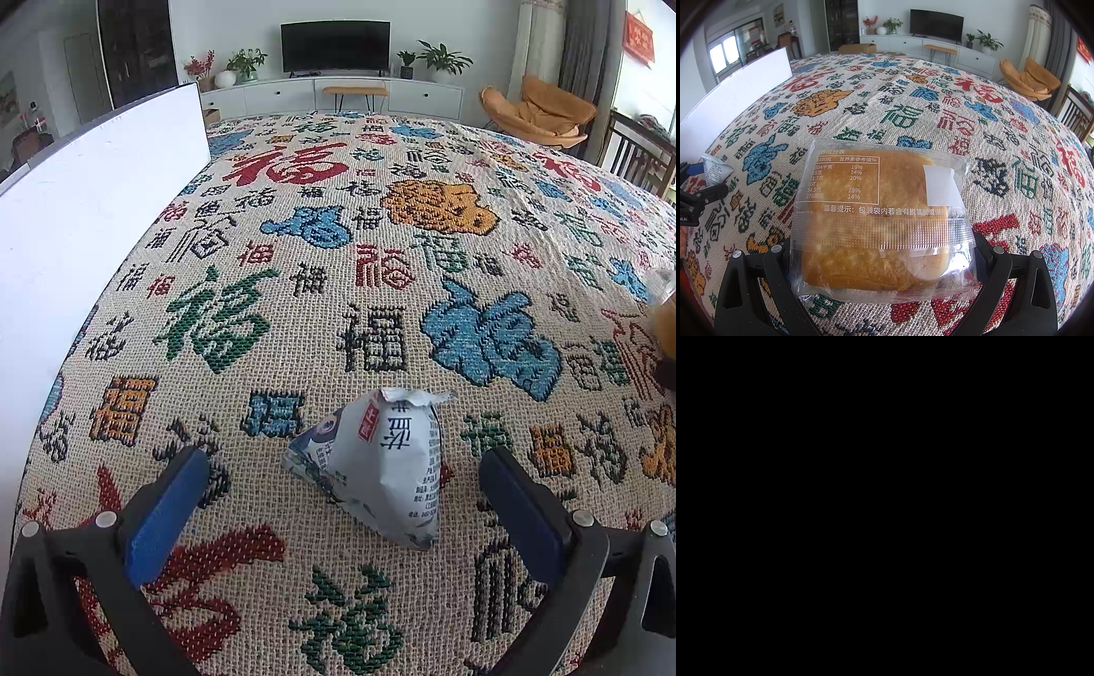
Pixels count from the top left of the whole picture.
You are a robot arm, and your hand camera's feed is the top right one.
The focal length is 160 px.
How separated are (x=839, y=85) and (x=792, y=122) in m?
0.126

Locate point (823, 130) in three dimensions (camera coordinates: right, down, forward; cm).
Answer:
(-7.4, -4.9, 17.8)

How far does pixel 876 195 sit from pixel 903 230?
0.071 ft

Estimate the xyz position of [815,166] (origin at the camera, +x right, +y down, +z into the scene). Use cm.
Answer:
(-4.1, -0.3, 8.7)

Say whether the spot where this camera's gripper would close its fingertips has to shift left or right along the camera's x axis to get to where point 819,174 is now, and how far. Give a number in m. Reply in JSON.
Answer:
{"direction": "left", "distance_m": 0.037}

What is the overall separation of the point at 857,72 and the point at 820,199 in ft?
1.085

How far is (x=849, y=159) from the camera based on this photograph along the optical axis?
0.089 metres

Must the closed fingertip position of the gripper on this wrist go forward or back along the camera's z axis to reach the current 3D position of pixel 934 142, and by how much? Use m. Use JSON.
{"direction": "forward", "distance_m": 0.032}

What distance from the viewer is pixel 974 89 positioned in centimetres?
26.3

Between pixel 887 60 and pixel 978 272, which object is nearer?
pixel 978 272

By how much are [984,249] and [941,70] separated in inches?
15.45

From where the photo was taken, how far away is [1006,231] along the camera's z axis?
3.99 inches

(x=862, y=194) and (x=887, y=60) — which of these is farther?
(x=887, y=60)

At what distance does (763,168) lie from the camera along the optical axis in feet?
0.475

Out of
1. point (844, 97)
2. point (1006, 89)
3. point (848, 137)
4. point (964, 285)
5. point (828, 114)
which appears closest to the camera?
point (964, 285)

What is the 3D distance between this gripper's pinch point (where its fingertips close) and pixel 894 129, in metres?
0.095

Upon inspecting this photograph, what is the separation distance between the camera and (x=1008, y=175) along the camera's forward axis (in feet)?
0.438

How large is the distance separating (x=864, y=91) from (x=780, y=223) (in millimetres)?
224

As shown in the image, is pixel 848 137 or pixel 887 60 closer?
pixel 848 137

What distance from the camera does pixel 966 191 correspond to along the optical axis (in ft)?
0.417

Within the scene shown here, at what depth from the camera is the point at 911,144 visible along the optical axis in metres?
0.161

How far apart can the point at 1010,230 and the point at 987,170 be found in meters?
0.065

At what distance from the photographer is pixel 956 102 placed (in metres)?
0.221

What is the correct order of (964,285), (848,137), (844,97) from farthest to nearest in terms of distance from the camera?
1. (844,97)
2. (848,137)
3. (964,285)

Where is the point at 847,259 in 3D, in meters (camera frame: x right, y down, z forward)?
(-0.016, 0.038, 0.060)

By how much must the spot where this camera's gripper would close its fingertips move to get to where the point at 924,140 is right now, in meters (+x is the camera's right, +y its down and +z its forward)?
(0.041, -0.069, 0.034)

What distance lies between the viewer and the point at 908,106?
0.205m
